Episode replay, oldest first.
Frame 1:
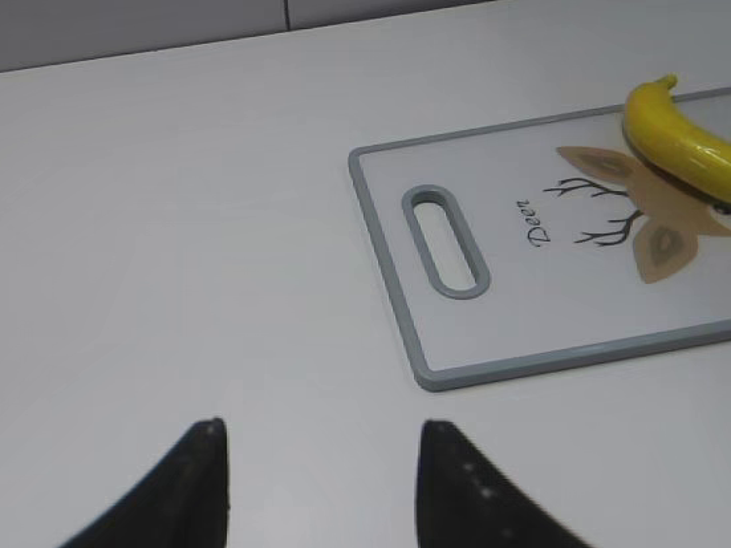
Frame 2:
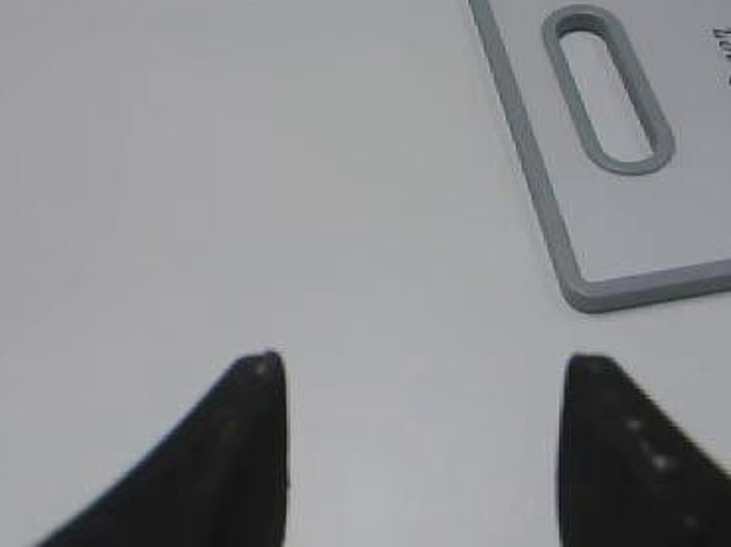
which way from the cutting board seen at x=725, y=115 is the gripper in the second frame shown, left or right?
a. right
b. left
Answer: b. left
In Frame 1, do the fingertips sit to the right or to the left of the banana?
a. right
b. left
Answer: b. left
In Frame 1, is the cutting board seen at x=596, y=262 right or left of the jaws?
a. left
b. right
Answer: b. right
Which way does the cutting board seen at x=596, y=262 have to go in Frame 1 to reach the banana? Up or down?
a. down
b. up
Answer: b. up
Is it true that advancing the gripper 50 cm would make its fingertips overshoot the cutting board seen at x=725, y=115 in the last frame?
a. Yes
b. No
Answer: a. Yes
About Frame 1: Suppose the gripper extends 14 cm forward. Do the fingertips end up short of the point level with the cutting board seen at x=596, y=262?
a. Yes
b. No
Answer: a. Yes
